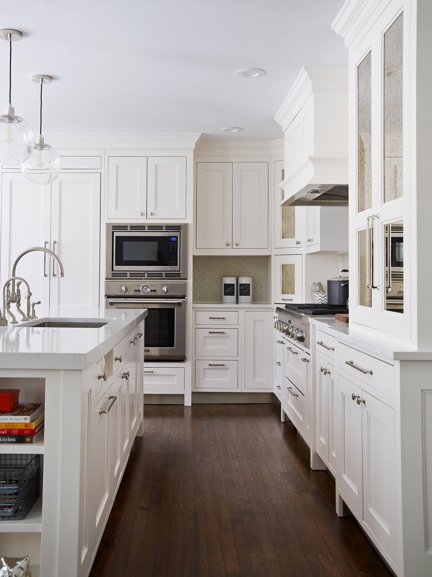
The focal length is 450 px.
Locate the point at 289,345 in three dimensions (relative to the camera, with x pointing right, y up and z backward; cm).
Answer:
(55, -43, -335)

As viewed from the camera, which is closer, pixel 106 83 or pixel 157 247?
pixel 106 83

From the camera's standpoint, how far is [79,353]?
131 centimetres

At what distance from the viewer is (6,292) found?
2.43m

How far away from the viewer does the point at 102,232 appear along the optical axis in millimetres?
4207

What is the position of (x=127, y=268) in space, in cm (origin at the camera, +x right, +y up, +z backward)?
(-82, 19, -418)

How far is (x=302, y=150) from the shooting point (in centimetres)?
322

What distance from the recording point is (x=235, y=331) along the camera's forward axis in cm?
422

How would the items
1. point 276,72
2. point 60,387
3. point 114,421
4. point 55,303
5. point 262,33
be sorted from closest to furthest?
point 60,387 → point 114,421 → point 262,33 → point 276,72 → point 55,303

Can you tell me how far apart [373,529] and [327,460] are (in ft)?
2.31

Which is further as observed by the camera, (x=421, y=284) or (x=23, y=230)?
(x=23, y=230)

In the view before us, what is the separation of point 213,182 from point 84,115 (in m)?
1.33

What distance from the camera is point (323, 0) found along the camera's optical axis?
7.11 ft

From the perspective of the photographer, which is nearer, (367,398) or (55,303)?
(367,398)

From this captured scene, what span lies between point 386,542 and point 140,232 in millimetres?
3255

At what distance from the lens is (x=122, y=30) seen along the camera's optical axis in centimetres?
245

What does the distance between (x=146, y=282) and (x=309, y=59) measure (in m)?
2.31

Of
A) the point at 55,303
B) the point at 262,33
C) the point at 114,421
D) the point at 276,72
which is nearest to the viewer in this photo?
the point at 114,421

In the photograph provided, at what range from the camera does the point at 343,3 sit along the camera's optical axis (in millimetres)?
2180

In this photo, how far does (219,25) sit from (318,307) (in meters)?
1.92

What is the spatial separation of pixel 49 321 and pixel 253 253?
92.3 inches

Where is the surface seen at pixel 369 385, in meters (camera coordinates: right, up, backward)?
(0.59, -0.37, -1.72)

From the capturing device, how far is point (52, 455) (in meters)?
1.33
